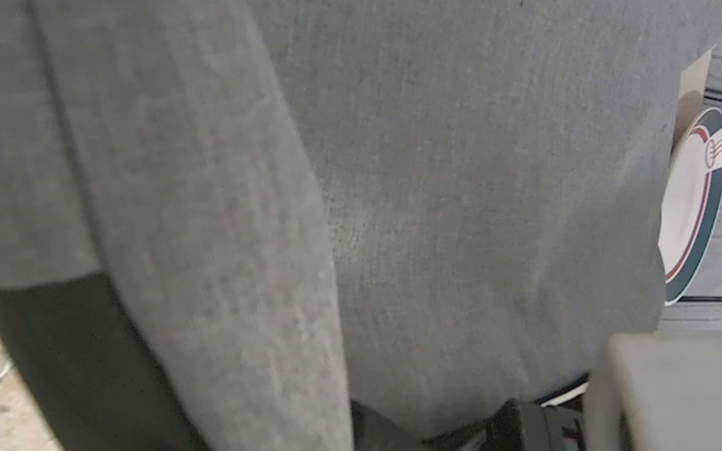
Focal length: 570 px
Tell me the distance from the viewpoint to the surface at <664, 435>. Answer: 9.1 cm
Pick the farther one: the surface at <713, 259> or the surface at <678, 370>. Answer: the surface at <713, 259>
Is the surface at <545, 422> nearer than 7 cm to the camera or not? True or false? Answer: false
